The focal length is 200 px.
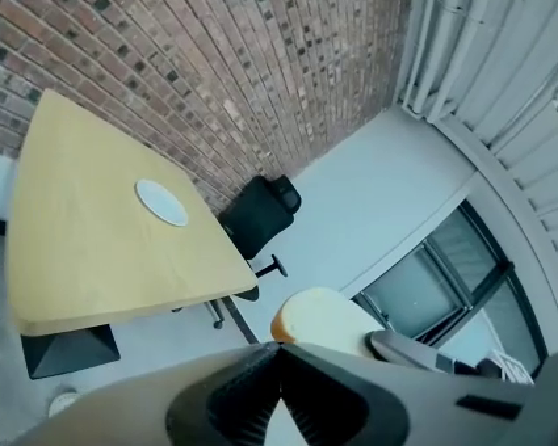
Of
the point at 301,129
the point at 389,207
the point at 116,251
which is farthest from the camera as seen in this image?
the point at 389,207

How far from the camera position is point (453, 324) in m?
1.47

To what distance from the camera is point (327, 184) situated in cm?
188.9

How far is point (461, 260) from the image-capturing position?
5.635 feet

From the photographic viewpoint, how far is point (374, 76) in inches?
54.45

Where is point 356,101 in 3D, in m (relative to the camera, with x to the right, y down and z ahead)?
(0.664, -1.068, 1.542)

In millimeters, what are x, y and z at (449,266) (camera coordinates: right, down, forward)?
(1831, 435, 1701)

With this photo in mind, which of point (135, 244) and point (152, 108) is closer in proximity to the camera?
point (135, 244)

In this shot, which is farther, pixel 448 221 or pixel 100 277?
pixel 448 221

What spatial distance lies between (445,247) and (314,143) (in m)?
1.80

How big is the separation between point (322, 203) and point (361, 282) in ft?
2.64

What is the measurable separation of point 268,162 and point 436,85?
72.55 inches

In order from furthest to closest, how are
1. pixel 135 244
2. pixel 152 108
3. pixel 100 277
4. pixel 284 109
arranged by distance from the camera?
pixel 284 109
pixel 152 108
pixel 135 244
pixel 100 277

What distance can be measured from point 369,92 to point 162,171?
1800 millimetres

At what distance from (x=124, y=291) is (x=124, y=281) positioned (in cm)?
1.8

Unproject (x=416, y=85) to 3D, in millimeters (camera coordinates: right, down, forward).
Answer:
(1343, -1388, 1539)

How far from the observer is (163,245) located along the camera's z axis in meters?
0.37

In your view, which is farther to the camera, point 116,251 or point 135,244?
point 135,244

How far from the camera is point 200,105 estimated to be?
860mm

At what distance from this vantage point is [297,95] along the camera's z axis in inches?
45.66

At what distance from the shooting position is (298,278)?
1.74m

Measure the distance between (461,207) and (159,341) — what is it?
121.37 inches

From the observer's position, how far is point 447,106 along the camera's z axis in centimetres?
148.6
